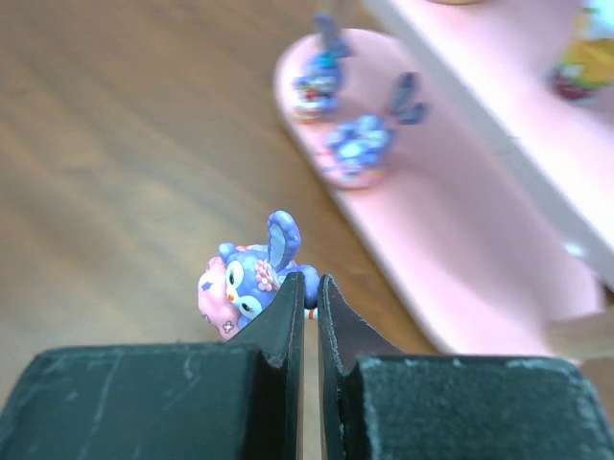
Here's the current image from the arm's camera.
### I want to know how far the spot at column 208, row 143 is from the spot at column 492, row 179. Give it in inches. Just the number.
10.8

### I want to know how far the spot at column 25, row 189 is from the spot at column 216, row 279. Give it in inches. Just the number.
9.7

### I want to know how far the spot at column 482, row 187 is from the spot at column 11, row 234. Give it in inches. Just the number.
16.1

